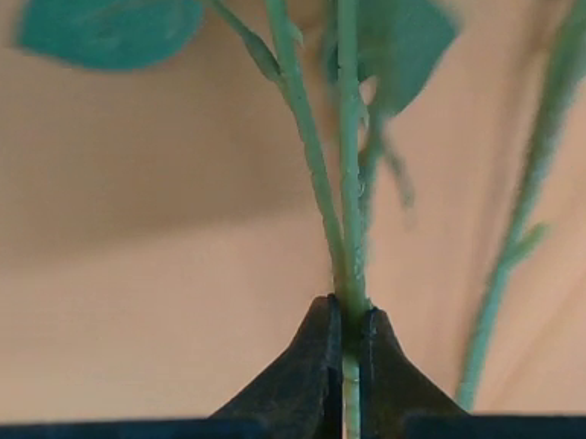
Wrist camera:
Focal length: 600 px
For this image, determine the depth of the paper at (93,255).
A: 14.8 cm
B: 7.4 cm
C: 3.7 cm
A

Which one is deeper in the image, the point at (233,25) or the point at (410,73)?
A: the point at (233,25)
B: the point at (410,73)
B

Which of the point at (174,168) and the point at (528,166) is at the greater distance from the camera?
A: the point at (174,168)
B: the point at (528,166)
B

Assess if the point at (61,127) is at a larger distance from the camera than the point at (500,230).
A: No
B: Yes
A

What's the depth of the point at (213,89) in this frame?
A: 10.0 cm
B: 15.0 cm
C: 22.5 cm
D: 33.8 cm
B

